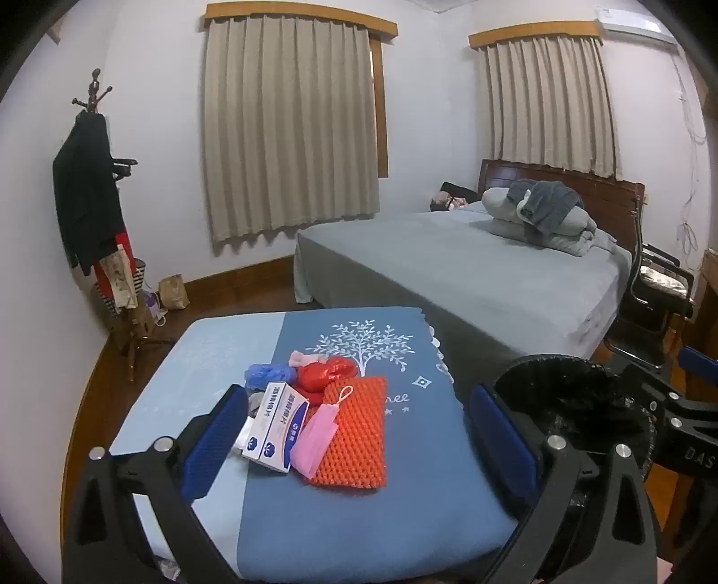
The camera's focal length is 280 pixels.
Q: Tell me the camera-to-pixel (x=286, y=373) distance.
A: Roughly 39.0cm
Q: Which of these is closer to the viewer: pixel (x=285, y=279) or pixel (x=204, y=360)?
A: Pixel (x=204, y=360)
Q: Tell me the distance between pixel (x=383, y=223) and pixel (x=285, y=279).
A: Roughly 100.2cm
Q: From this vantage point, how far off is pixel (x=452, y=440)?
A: Roughly 32.7cm
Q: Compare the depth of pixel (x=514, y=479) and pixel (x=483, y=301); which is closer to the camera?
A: Pixel (x=514, y=479)
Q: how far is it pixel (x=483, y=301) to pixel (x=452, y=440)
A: Roughly 54.2cm
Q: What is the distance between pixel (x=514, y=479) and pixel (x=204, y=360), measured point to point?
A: Roughly 57.6cm
